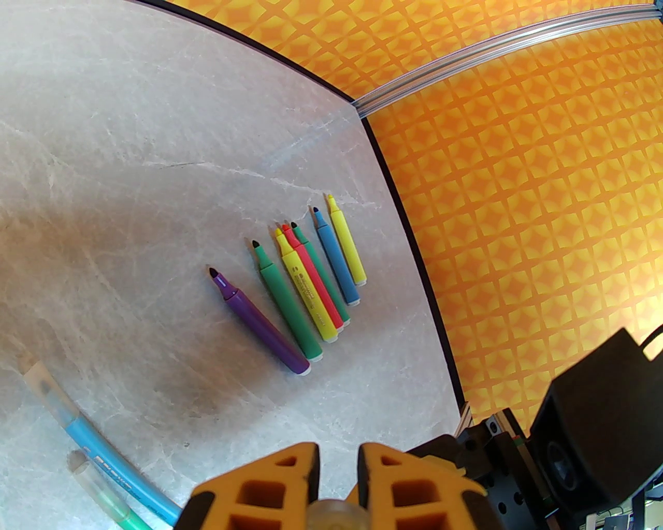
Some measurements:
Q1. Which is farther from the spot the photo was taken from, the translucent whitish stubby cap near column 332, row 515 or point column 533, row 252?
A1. Point column 533, row 252 is farther.

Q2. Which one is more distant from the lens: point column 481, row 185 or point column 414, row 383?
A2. Point column 481, row 185 sits farther back.

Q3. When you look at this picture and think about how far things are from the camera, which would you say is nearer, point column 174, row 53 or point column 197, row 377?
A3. I'd say point column 197, row 377.

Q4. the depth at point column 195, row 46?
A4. It's 30.8 cm away.

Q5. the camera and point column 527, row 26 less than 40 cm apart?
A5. no

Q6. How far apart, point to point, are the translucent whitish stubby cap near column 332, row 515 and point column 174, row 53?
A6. Roughly 39.7 cm.

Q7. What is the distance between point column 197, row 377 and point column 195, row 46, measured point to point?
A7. I'd say 35.5 cm.

